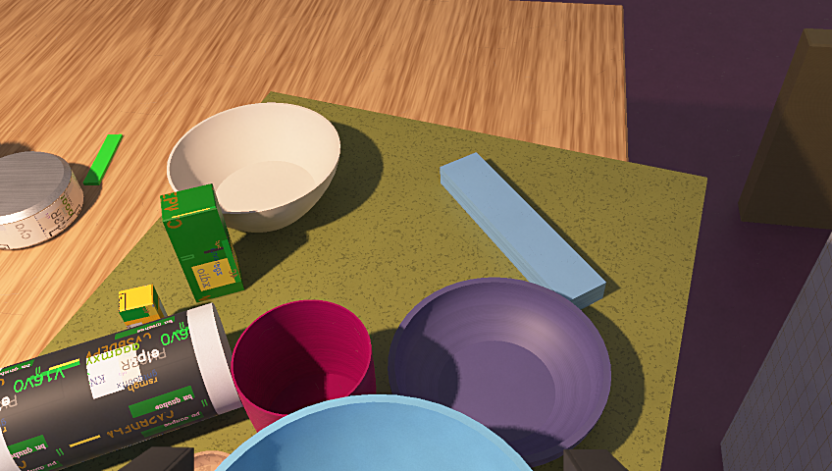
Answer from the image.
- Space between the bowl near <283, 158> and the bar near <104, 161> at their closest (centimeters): 9.2
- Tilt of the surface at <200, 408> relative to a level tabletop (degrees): 88
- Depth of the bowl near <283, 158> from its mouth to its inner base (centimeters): 4.2
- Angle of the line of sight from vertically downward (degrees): 44
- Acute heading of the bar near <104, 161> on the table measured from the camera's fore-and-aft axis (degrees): 4
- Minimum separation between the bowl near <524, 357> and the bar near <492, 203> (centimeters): 1.2
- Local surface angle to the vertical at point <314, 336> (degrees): 2
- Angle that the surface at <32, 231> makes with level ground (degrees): 90
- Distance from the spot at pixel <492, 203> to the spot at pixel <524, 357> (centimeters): 13.2
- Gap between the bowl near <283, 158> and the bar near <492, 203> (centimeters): 8.1
